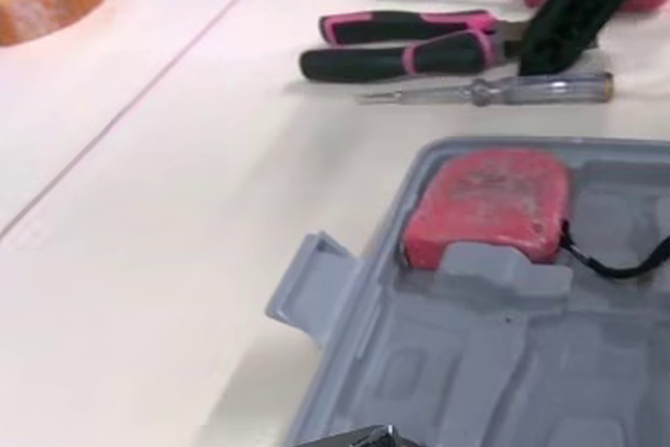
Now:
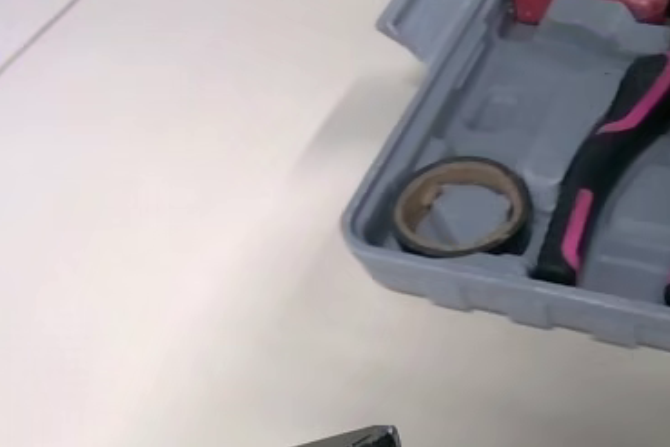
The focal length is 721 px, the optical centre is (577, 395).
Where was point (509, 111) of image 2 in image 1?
[414, 375]
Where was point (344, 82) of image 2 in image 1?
[238, 357]
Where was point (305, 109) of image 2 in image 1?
[198, 393]
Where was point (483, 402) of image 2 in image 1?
out of view
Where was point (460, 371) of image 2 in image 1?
out of view
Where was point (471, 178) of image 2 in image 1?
out of view
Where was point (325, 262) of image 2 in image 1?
out of view
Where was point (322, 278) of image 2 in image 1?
out of view
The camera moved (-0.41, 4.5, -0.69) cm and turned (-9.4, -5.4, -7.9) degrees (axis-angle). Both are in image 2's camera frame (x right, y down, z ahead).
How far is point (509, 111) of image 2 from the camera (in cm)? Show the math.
In image 1: (414, 375)
Lens distortion: small
Without the rotation = (414, 375) rotated by (9.4, 5.4, 7.9) degrees = (494, 239)
Shift in y = 239 − 111 = 128 px
Pixels from centre = 239 − 395 = -156 px
Depth = (focal length × move down − pixels from centre × move ahead) ÷ shift = (721 × 4.5 − (-156) × (-0.69)) ÷ 128 = (3244.5 − 107.64) ÷ 128 = 3136.86 ÷ 128 = 24.5 cm
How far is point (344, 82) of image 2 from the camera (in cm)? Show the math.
In image 1: (238, 357)
Lens distortion: small
Without the rotation = (238, 357) rotated by (9.4, 5.4, 7.9) degrees = (326, 199)
Shift in y = 199 − 82 = 117 px
Pixels from centre = 199 − 395 = -196 px
Depth = (focal length × move down − pixels from centre × move ahead) ÷ shift = (721 × 4.5 − (-196) × (-0.69)) ÷ 117 = (3244.5 − 135.24) ÷ 117 = 3109.26 ÷ 117 = 26.6 cm
